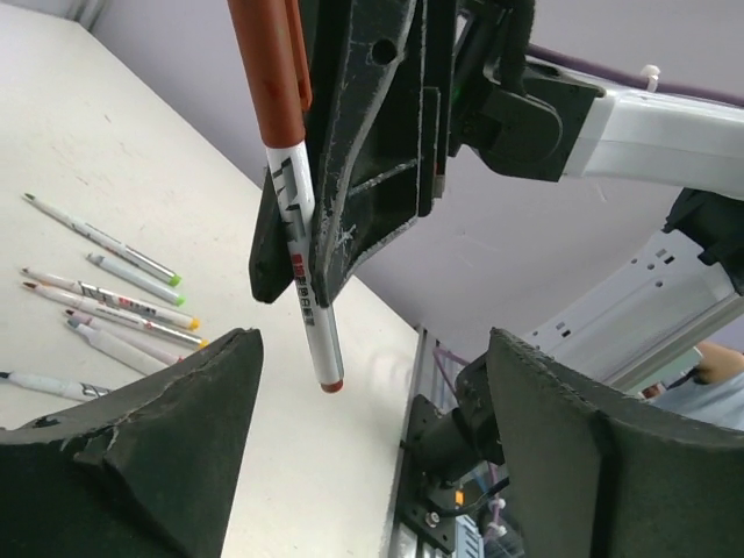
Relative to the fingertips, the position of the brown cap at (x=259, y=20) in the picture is higher.
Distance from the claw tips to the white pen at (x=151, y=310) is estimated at 28.3 centimeters.
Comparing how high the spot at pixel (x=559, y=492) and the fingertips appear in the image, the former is lower.
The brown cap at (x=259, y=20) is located 9.4 centimeters from the end effector's fingertips.
